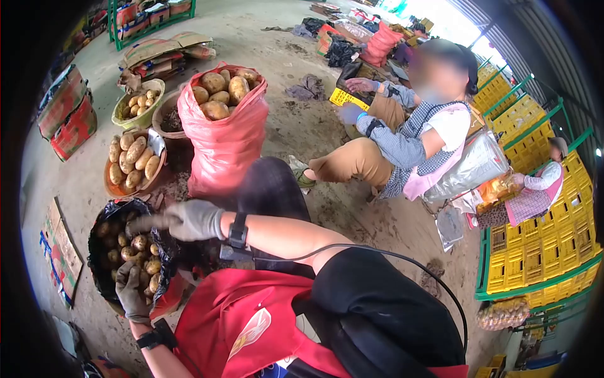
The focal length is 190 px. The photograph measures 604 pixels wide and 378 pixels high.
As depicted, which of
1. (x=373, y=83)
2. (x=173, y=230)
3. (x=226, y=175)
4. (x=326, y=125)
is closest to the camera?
(x=173, y=230)

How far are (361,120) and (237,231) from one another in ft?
1.817

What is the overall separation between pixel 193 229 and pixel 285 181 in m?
0.248

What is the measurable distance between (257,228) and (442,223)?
150.0 cm

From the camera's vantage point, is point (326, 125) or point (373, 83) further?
point (326, 125)

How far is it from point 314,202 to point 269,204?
555 mm

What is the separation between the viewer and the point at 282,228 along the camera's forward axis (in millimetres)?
349

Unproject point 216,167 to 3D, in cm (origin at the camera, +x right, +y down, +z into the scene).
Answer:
(-37.0, -12.2, 66.0)

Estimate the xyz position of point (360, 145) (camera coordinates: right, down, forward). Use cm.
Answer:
(14.6, -17.2, 58.9)

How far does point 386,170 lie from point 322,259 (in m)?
0.526

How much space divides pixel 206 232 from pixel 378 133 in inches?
23.20

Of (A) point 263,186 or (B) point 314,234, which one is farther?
(A) point 263,186

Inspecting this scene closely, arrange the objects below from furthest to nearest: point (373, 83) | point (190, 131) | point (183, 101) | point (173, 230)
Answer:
point (373, 83), point (190, 131), point (183, 101), point (173, 230)

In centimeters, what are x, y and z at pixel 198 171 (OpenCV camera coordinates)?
(-49.9, -12.0, 72.2)

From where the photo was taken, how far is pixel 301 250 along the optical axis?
1.173 ft

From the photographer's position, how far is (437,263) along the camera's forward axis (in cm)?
114.0

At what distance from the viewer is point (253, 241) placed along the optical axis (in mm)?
353

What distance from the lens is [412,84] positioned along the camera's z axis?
2.086 ft

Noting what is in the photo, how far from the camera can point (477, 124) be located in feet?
2.657

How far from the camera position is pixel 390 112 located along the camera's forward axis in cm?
92.2

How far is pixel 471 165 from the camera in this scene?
3.233ft

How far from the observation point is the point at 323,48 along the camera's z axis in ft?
5.197
